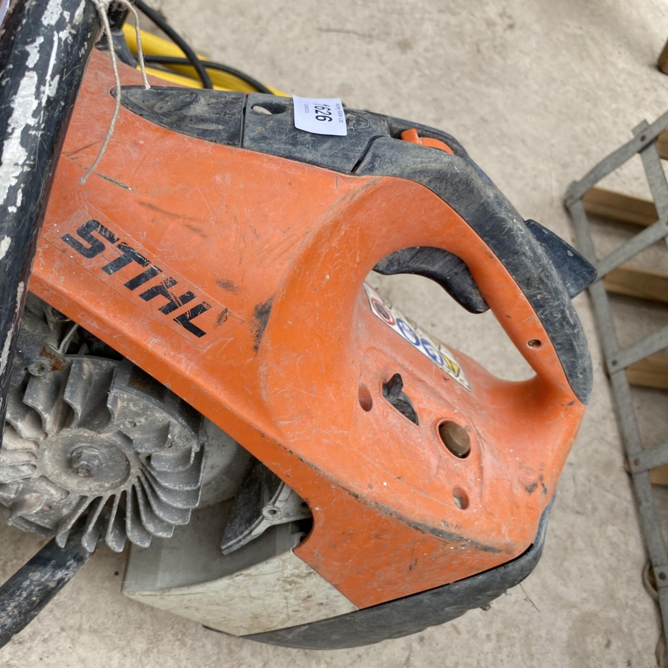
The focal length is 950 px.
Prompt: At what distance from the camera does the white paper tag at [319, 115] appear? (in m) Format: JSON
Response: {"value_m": 0.463}

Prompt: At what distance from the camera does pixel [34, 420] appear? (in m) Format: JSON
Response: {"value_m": 0.479}

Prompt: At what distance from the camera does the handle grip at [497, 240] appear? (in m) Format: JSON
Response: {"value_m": 0.519}

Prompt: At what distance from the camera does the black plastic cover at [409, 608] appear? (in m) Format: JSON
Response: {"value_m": 0.546}

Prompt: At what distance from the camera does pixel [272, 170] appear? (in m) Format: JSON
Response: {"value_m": 0.434}

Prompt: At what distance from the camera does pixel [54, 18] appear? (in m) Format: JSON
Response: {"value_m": 0.344}

